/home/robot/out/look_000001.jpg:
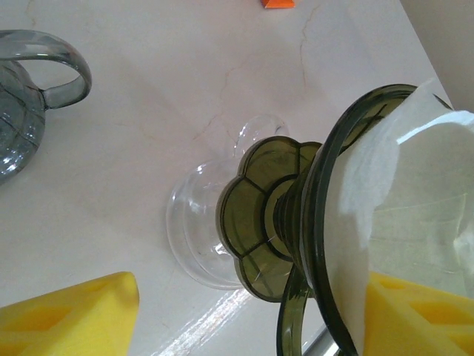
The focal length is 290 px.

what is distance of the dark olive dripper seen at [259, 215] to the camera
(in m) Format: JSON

{"estimate_m": 0.159}

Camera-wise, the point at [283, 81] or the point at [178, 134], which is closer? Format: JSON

{"estimate": "point at [178, 134]"}

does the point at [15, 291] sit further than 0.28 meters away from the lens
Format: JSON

{"estimate": false}

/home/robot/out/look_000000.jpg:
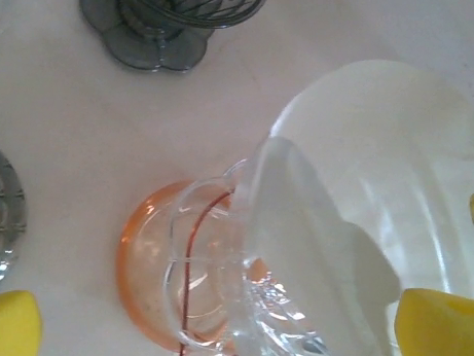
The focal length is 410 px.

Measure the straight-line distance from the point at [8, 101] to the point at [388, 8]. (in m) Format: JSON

{"estimate_m": 0.358}

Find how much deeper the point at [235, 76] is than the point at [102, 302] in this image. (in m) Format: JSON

{"estimate_m": 0.071}

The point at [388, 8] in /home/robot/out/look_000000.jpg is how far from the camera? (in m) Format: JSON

{"estimate_m": 0.405}

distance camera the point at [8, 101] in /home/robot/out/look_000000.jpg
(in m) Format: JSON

{"estimate_m": 0.229}

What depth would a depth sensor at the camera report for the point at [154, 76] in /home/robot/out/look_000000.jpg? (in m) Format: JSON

{"estimate_m": 0.275}

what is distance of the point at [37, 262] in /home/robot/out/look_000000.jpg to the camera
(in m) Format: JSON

{"estimate_m": 0.223}

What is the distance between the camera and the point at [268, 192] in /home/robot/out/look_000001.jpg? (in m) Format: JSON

{"estimate_m": 0.165}

